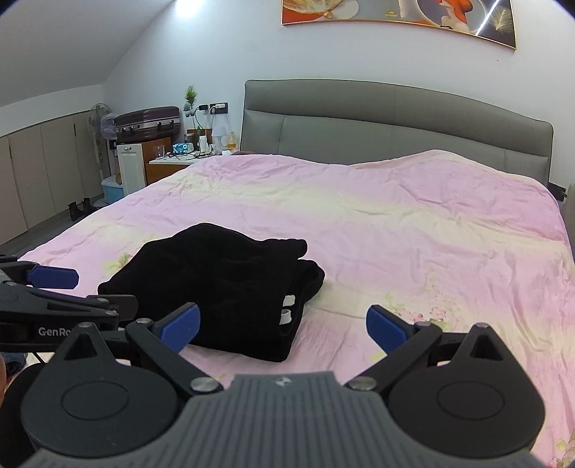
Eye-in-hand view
The spot at pixel (207, 59) has a depth from the camera of 5.8 ft.
The photo places the spot at pixel (164, 352) at a depth of 0.2 ft.
From the lens, the spot at pixel (424, 106) is about 3.8 ft away.
The direct distance between the spot at pixel (377, 145) and the spot at pixel (193, 98) works out to 5.3 ft.
The depth of the spot at pixel (109, 268) is 1.7 ft.
The scene depth at the spot at pixel (401, 68) is 4.0 ft.
Of the two, the spot at pixel (377, 145) and the spot at pixel (193, 98), the one nearest the camera is the spot at pixel (377, 145).
The actual distance between the spot at pixel (207, 59) and the spot at pixel (164, 352) is close to 7.7 ft.
